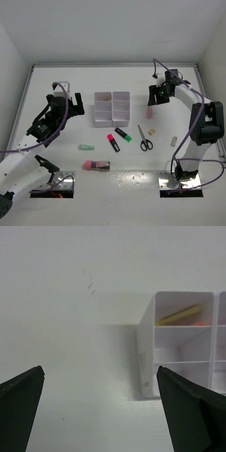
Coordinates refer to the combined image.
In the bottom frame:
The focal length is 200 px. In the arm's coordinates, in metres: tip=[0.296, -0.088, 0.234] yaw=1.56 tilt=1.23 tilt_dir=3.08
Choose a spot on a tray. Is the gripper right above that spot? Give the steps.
Tray: pixel (147, 351)
Where the gripper would land: (90, 400)
Offset right in the image ≈ 0.088 m
Offset up in the image ≈ 0.067 m
Image right, in the arm's axes = (cos(yaw), sin(yaw)) = (cos(1.56), sin(1.56)) = (0.011, 1.000)
Image up, in the arm's axes = (-sin(yaw), cos(yaw)) = (-1.000, 0.011)
Move = offset right × image right + offset up × image up = 0.088 × (0.011, 1.000) + 0.067 × (-1.000, 0.011) = (-0.066, 0.089) m
Target = tip + move = (0.296, -0.088) + (-0.066, 0.089) = (0.230, 0.001) m
Distance to move = √((-0.066)² + 0.089²) = 0.111 m
Lined up (within 0.02 m)? 0.111 ≥ 0.02, so no
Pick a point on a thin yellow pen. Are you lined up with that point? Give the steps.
Thin yellow pen: pixel (179, 315)
Where the gripper would land: (90, 400)
Offset right in the image ≈ 0.149 m
Offset up in the image ≈ 0.133 m
Image right, in the arm's axes = (cos(yaw), sin(yaw)) = (cos(1.56), sin(1.56)) = (0.011, 1.000)
Image up, in the arm's axes = (-sin(yaw), cos(yaw)) = (-1.000, 0.011)
Move = offset right × image right + offset up × image up = 0.149 × (0.011, 1.000) + 0.133 × (-1.000, 0.011) = (-0.131, 0.150) m
Target = tip + move = (0.296, -0.088) + (-0.131, 0.150) = (0.165, 0.062) m
Distance to move = √((-0.131)² + 0.150²) = 0.199 m
Lined up (within 0.02 m)? 0.199 ≥ 0.02, so no
